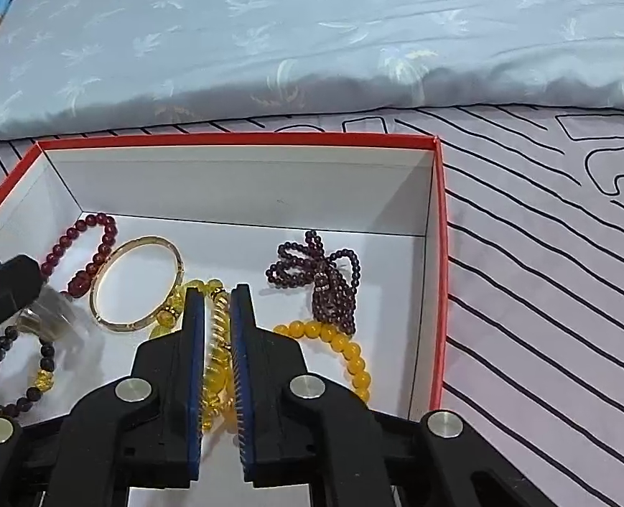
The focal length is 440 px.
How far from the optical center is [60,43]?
386 mm

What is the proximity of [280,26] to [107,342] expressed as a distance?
272mm

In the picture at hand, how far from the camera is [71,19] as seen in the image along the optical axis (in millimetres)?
431

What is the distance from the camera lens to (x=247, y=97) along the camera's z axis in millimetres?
288

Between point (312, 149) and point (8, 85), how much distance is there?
14.09 inches

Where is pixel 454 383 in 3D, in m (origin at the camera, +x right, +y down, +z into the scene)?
(0.064, 0.057, 0.183)

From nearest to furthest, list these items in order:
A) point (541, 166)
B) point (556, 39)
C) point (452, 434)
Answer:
point (452, 434) → point (541, 166) → point (556, 39)

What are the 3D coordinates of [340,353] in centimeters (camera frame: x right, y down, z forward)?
(1.4, 4.5, 19.7)

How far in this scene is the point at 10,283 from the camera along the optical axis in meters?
0.13

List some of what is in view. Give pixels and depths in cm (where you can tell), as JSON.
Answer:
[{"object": "gold bangle", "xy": [137, 288]}, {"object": "red-rimmed white box", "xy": [438, 255], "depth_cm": 15.6}, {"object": "gold bead chain", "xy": [215, 356]}]

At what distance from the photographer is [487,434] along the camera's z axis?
0.547 ft

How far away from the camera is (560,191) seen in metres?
0.23

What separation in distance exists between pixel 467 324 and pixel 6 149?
40.3cm

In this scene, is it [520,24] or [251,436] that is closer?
[251,436]

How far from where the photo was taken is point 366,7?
330 millimetres

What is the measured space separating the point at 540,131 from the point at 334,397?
0.26 metres

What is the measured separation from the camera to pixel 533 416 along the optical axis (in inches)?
6.56

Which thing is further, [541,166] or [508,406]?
[541,166]
